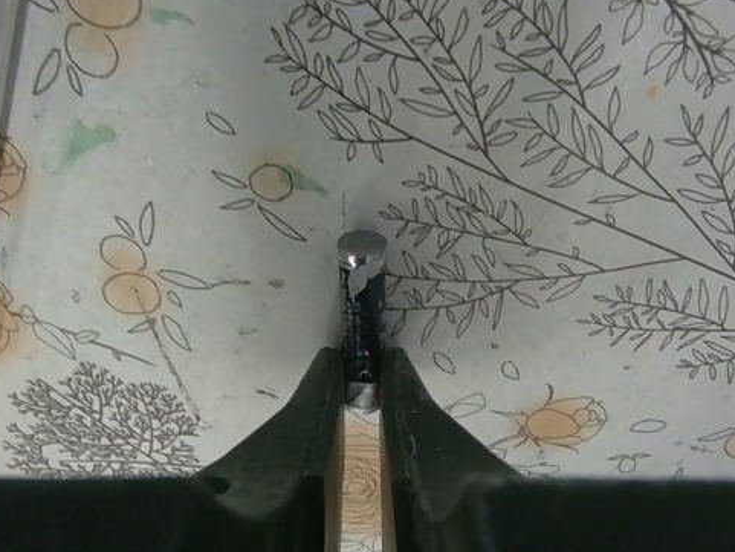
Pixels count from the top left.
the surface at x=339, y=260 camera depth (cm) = 13
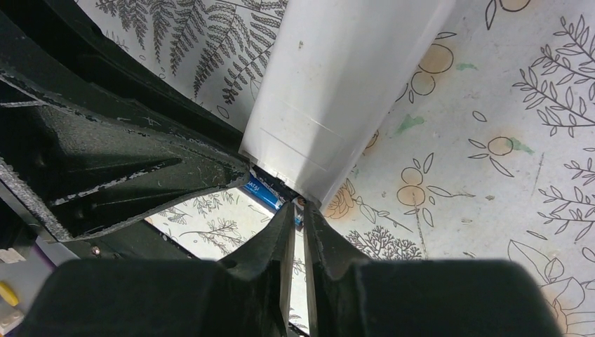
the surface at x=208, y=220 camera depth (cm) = 21
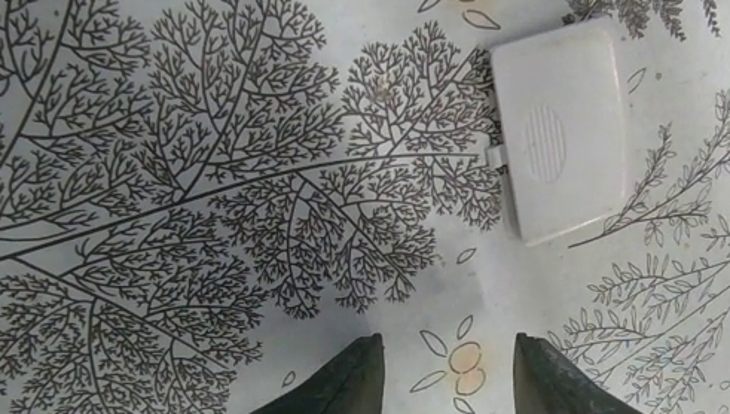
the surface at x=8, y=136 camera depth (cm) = 12
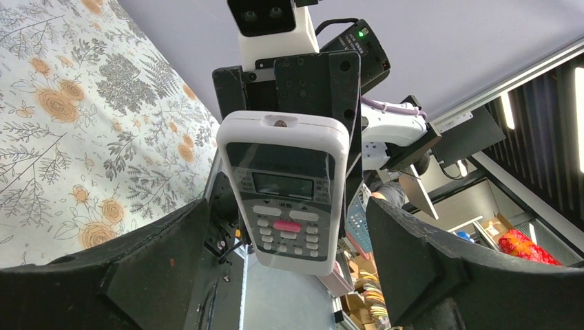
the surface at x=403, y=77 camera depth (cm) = 76
